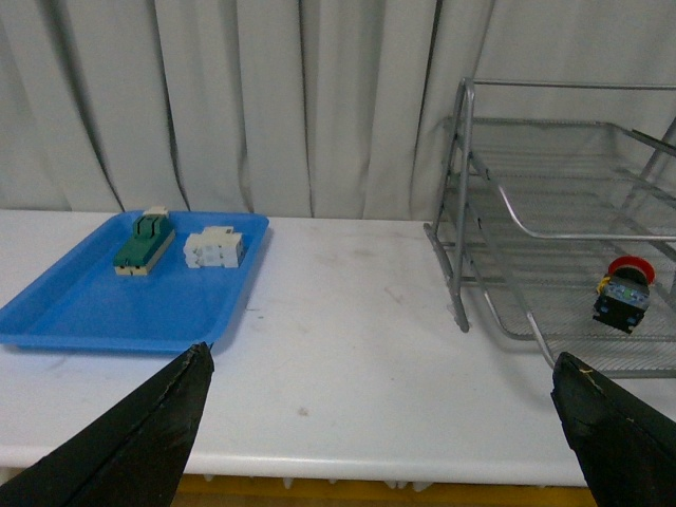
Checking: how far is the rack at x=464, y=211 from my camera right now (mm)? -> 504
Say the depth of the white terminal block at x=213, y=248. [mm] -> 606
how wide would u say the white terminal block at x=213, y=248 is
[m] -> 0.085
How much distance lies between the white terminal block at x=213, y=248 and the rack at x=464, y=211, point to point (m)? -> 0.347
